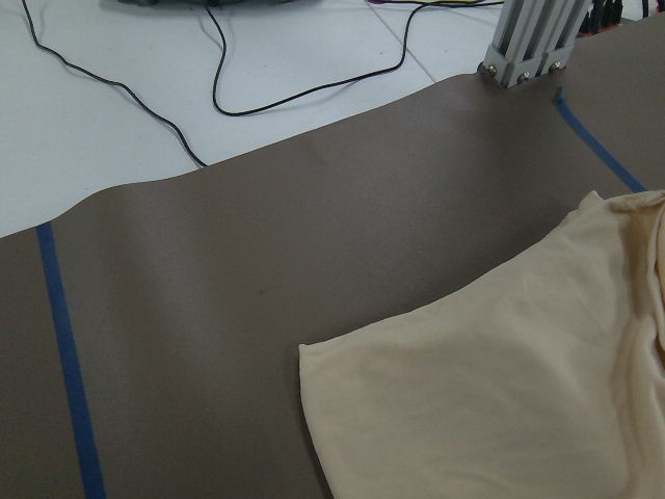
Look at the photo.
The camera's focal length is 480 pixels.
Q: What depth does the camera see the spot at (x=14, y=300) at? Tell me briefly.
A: It's about 30.9 cm away.
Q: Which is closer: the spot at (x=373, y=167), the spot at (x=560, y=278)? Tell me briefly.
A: Looks like the spot at (x=560, y=278).
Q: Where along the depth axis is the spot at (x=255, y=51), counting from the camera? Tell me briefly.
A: Its depth is about 60.3 cm.
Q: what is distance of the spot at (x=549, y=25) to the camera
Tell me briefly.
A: Its depth is about 36.2 cm.
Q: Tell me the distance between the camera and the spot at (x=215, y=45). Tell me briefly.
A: Maybe 60.9 cm.
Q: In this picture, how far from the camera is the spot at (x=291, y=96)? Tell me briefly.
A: It's 56.2 cm away.
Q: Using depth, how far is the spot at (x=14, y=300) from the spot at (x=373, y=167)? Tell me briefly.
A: Just about 25.9 cm.
